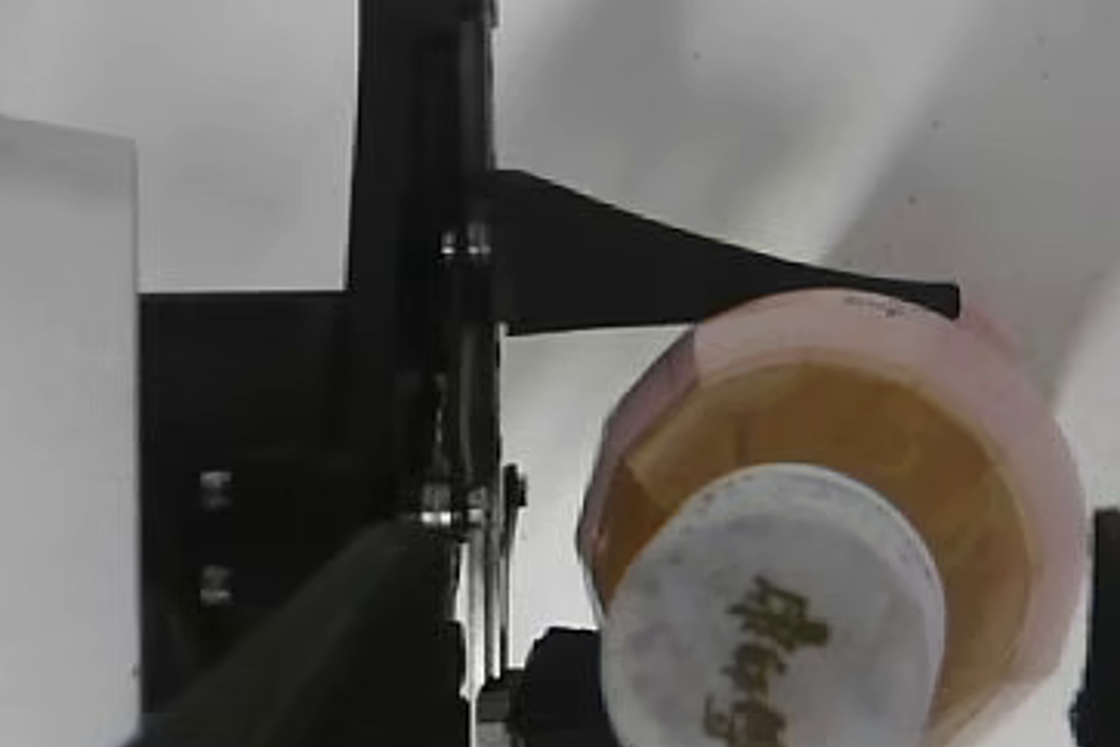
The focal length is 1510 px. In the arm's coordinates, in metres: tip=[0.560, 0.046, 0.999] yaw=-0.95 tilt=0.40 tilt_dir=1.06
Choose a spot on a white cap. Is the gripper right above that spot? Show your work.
White cap: at (772, 628)
Spot straight below the gripper: (784, 604)
Offset right in the picture ≈ -0.002 m
Offset up in the picture ≈ -0.002 m
Picture right, in the arm's axes = (cos(yaw), sin(yaw)) = (cos(-0.95), sin(-0.95)) = (0.582, -0.813)
Picture up, in the arm's axes = (-sin(yaw), cos(yaw)) = (0.813, 0.582)
Move = offset right × picture right + offset up × picture up = -0.002 × (0.582, -0.813) + (-0.002) × (0.813, 0.582) = (-0.003, 0.000) m
New position = tip + move = (0.560, 0.046) + (-0.003, 0.000) = (0.557, 0.046) m
Length of the move = √((-0.003)² + 0.000²) = 0.003 m
Lined up (within 0.02 m)? 0.003 < 0.02, so yes
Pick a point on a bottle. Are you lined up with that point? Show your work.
Bottle: at (834, 520)
Spot straight below the gripper: (784, 604)
Offset right in the picture ≈ 0.003 m
Offset up in the picture ≈ 0.006 m
Picture right, in the arm's axes = (cos(yaw), sin(yaw)) = (cos(-0.95), sin(-0.95)) = (0.582, -0.813)
Picture up, in the arm's axes = (-sin(yaw), cos(yaw)) = (0.813, 0.582)
Move = offset right × picture right + offset up × picture up = 0.003 × (0.582, -0.813) + 0.006 × (0.813, 0.582) = (0.007, 0.001) m
New position = tip + move = (0.560, 0.046) + (0.007, 0.001) = (0.567, 0.047) m
Length of the move = √(0.007² + 0.001²) = 0.007 m
Lined up (within 0.02 m)? 0.007 < 0.02, so yes
